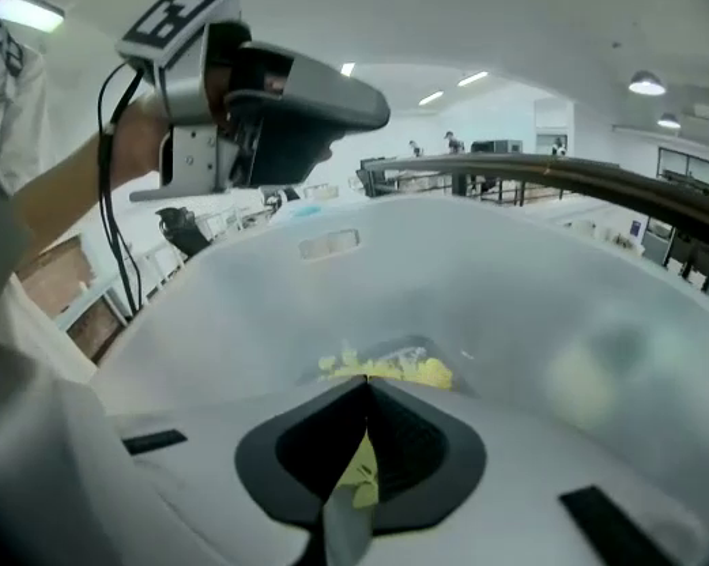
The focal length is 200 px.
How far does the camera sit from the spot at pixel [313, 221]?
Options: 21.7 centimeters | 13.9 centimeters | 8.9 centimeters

21.7 centimeters

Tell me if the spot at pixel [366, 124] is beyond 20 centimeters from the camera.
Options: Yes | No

No

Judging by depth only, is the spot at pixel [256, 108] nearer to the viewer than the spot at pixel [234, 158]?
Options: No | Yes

Yes

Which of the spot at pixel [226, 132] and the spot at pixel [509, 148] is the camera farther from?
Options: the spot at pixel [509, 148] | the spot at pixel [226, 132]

the spot at pixel [509, 148]

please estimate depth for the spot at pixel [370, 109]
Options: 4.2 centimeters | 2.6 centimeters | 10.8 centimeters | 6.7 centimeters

10.8 centimeters

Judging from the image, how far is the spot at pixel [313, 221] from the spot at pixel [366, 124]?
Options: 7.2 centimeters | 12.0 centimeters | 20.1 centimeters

12.0 centimeters

